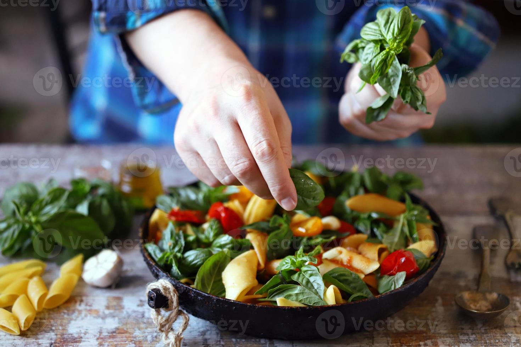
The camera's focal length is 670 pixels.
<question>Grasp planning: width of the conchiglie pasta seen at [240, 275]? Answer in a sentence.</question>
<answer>It's about 3.2 cm across.</answer>
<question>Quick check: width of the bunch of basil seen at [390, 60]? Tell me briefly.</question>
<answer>roughly 9.7 cm</answer>
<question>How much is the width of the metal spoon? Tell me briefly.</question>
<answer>About 4.7 cm across.</answer>
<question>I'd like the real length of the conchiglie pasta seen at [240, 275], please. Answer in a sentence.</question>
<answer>I'd guess 4.7 cm.</answer>
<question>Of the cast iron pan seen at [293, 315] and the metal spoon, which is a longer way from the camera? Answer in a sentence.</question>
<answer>The metal spoon lies farther out.</answer>
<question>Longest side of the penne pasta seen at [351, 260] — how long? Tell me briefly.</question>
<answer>close to 5.1 cm</answer>
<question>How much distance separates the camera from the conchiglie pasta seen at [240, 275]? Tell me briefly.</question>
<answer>Estimated at 58.3 cm.</answer>
